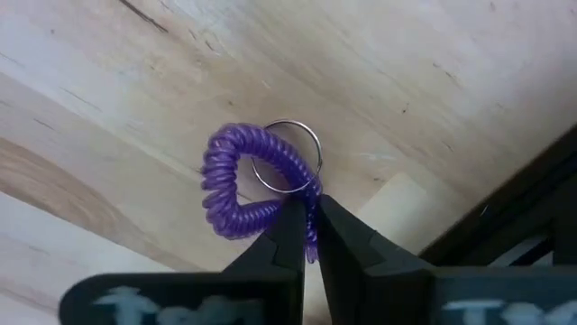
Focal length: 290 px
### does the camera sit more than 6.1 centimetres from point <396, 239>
yes

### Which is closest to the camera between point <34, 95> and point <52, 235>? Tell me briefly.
Point <34, 95> is closer.

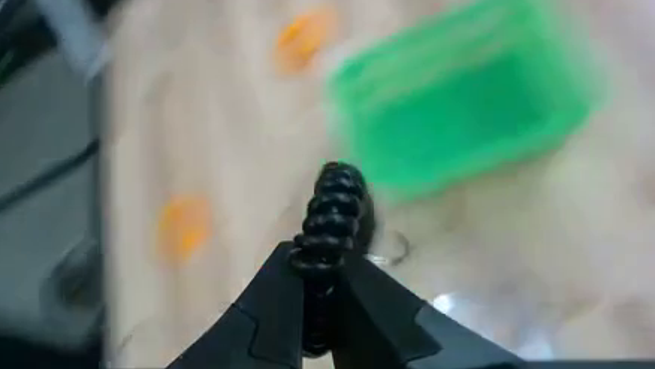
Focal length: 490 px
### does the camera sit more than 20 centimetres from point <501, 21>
yes

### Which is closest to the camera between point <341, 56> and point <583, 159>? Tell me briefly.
Point <583, 159> is closer.

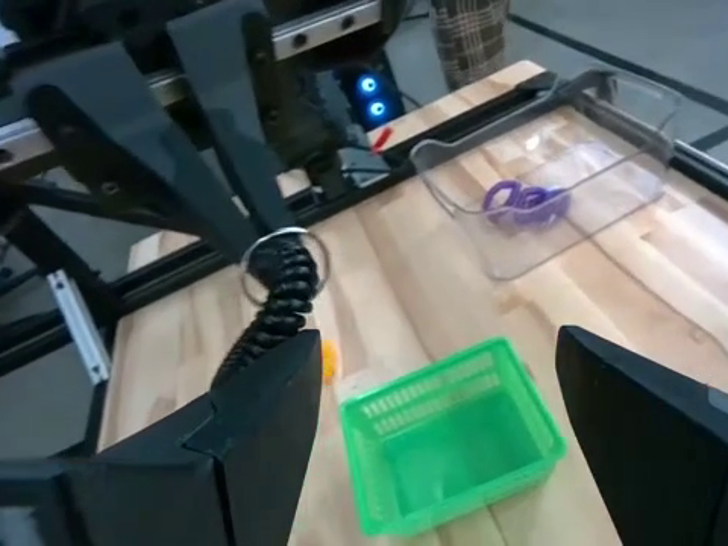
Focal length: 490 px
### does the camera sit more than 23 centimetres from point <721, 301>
yes

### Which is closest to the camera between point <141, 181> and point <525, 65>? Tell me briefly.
Point <141, 181> is closer.

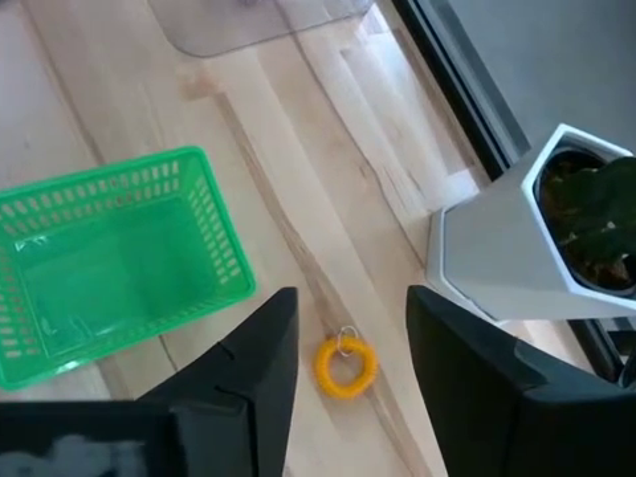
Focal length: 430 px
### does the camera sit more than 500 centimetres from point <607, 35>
no

